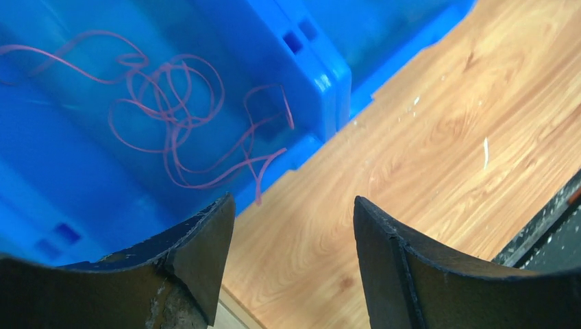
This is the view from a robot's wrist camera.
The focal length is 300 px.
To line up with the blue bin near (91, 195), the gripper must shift left.
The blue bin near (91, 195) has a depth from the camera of 16.9 cm.
